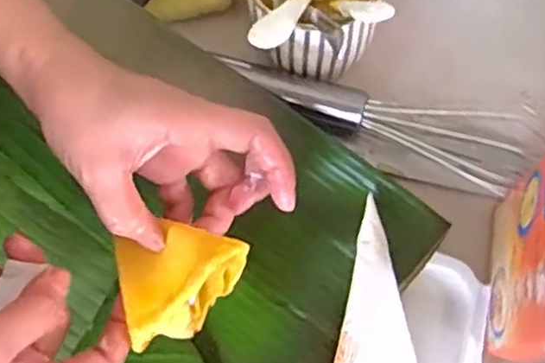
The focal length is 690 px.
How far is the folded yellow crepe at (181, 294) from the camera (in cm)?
37.0
